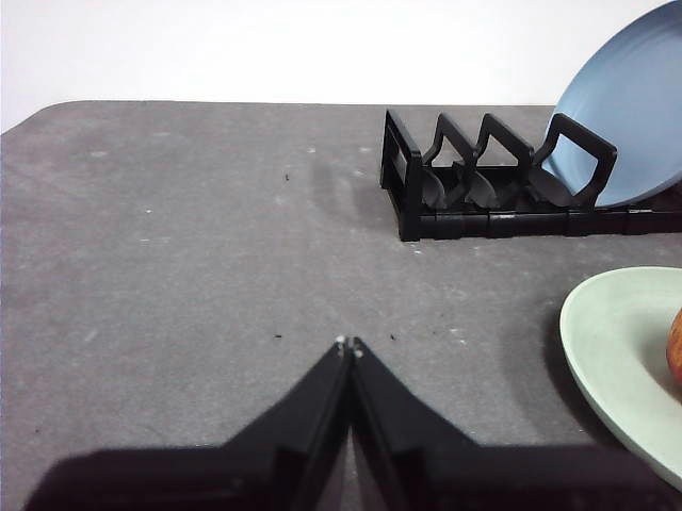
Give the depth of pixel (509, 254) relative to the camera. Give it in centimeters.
Maybe 40.0 centimeters.
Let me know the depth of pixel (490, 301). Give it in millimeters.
Its depth is about 345 millimeters.
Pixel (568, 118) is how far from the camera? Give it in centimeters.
Close to 46.2 centimeters.
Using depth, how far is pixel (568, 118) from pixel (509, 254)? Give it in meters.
Around 0.162 meters, point to point.
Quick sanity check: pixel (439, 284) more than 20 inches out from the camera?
No.
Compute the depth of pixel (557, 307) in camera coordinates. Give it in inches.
Somewhere near 13.6 inches.
